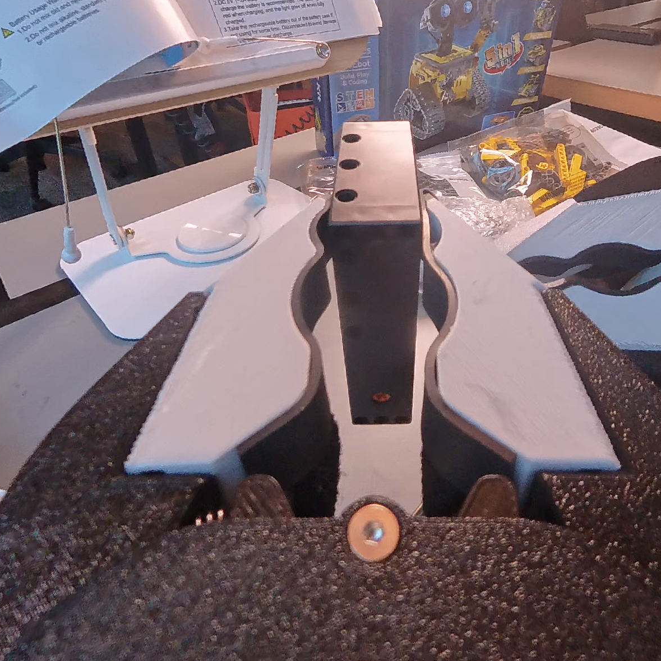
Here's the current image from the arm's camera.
(1) Please report the distance between the lens and the point at (38, 308).
1: 25.3 inches 2: 15.2 inches 3: 41.9 inches 4: 9.2 inches
Solution: 2
(2) Please report the distance between the lens and the point at (292, 643).
1: 3.2 inches 2: 2.0 inches
Solution: 2
(3) Please report the distance between the lens and the point at (51, 43).
1: 7.9 inches 2: 4.4 inches
Solution: 1
(4) Please report the distance between the lens and the point at (183, 0).
1: 20.1 inches 2: 5.9 inches 3: 10.9 inches 4: 3.2 inches
Solution: 3
(5) Please report the distance between the lens and the point at (275, 285).
1: 3.9 inches 2: 1.2 inches 3: 2.1 inches
Solution: 1
